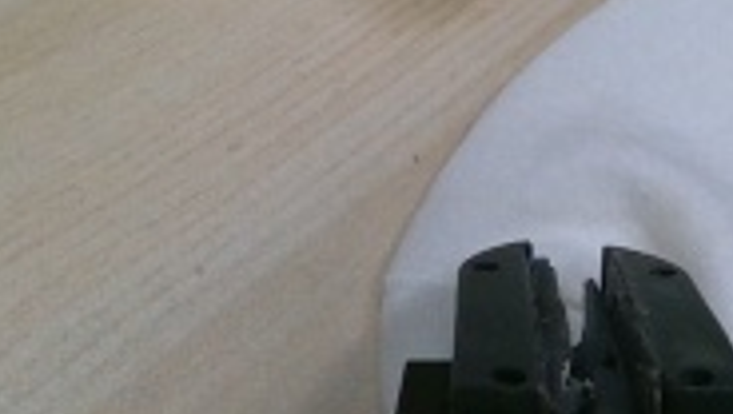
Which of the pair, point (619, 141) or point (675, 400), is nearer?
point (675, 400)

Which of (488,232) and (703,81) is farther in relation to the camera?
(703,81)

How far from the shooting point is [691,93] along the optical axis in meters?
0.135

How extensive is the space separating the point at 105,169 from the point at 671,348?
0.082m

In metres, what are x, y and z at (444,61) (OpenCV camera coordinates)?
(0.012, -0.022, 0.136)

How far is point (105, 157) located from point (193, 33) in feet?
0.079

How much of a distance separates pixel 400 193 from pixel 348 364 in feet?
0.087

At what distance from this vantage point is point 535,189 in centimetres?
11.7

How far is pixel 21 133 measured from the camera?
0.416 ft

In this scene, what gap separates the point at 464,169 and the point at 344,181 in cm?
1.7

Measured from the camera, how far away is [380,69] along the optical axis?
5.31 inches

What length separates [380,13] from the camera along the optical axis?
0.140 metres

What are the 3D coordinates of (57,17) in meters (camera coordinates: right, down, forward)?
(-0.044, -0.027, 0.136)

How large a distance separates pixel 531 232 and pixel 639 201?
0.016 meters

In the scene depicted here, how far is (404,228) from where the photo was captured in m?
0.122

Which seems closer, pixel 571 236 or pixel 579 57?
pixel 571 236

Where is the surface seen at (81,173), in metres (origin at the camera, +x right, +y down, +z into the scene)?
(-0.038, -0.004, 0.124)

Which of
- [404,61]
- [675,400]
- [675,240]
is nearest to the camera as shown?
[675,400]

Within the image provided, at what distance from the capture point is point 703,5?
144mm

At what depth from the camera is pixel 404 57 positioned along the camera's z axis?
13.6cm

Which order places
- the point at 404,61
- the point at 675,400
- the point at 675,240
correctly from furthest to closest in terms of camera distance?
1. the point at 404,61
2. the point at 675,240
3. the point at 675,400

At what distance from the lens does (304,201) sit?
123 millimetres
